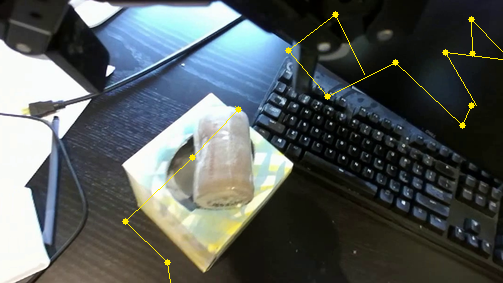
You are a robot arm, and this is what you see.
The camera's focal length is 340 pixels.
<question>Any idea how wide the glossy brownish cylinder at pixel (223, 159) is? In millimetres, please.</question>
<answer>49mm</answer>
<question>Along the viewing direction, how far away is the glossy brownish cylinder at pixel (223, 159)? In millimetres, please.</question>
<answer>284mm</answer>
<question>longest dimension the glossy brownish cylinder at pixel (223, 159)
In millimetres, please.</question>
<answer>93mm</answer>
